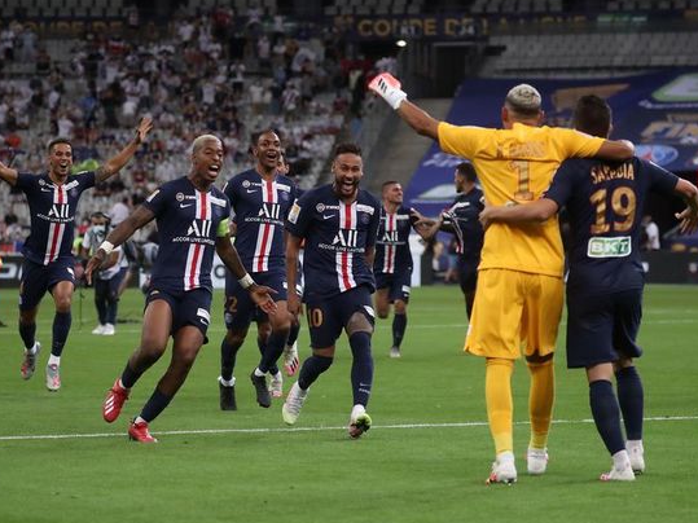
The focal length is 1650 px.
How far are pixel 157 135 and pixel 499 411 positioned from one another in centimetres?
4385

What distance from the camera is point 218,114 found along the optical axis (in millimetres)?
53787

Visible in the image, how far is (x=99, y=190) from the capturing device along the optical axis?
50692 millimetres

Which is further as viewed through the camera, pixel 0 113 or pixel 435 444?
pixel 0 113

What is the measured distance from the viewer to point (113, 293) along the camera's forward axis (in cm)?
2755

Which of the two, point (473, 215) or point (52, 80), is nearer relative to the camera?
point (473, 215)

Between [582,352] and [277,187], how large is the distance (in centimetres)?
638

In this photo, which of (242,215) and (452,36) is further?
(452,36)

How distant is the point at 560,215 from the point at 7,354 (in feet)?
42.9

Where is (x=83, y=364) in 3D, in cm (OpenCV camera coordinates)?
(-337, 130, 2083)

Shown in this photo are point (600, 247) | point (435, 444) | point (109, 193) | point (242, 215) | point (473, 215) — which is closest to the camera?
point (600, 247)

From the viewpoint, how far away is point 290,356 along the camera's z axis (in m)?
18.2

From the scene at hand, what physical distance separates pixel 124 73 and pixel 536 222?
47020mm

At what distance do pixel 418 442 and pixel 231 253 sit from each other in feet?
7.52

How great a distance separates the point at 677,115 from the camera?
53.8m

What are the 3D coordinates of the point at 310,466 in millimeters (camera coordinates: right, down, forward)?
(-263, 1390, 11137)

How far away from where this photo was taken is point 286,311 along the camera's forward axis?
1531 cm

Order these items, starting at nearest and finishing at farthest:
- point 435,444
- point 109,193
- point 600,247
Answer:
point 600,247 < point 435,444 < point 109,193

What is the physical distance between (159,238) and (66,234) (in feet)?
16.1

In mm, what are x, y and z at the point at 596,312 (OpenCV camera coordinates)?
(1542, 319, 10270)

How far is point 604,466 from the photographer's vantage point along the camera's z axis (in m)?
11.0

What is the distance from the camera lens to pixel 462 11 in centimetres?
5736

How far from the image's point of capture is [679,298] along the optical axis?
127 ft
